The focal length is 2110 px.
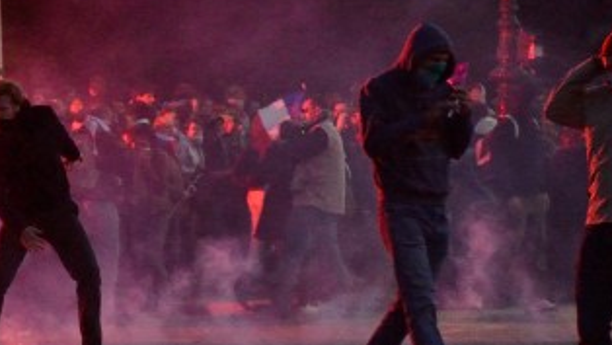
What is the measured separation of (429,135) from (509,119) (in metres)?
7.62

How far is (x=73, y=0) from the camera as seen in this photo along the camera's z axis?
29.5 metres

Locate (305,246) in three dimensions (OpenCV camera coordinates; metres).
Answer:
(-0.01, 0.57, 16.24)

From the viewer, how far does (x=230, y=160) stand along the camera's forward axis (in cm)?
1840

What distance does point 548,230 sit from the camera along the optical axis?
17.1 m

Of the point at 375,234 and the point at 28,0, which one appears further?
the point at 28,0

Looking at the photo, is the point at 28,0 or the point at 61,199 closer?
the point at 61,199

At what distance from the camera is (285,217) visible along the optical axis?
54.2ft

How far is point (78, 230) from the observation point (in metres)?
11.7

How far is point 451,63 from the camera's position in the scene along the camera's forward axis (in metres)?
9.32

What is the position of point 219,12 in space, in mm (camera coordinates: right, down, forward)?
(-1171, -2163, 28445)

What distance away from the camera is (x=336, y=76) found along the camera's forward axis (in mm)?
28210

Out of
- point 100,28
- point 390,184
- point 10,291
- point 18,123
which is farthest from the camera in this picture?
point 100,28

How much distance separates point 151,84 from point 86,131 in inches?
524

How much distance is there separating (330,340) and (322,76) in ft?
47.5

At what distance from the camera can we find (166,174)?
17.0 metres

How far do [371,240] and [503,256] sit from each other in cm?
133

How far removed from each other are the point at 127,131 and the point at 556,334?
4.55 meters

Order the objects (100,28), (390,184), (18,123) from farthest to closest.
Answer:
(100,28), (18,123), (390,184)

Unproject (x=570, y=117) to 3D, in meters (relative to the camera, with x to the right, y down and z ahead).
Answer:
(1.08, -0.22, 8.72)

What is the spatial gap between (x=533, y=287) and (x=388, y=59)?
11.6 meters

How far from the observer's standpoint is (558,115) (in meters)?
8.72

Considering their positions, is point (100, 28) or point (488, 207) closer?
point (488, 207)
